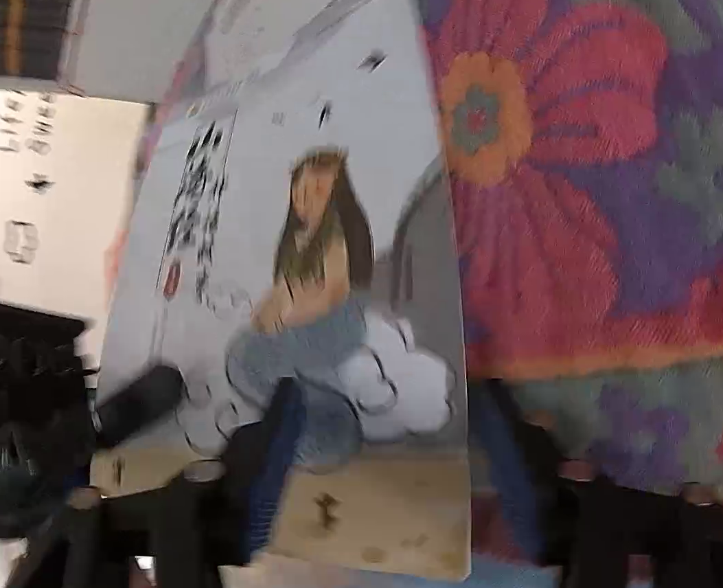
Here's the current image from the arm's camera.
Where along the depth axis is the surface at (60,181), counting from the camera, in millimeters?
Roughly 1420 mm from the viewpoint.
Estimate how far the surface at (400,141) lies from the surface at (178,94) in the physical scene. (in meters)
Best guess: 0.397 m.
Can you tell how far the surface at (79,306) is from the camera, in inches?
55.8 in from the camera.
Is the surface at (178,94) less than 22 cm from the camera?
no
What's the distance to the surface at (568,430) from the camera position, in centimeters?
The surface at (568,430) sits about 9.6 cm away.
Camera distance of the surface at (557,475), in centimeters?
7.3 cm.
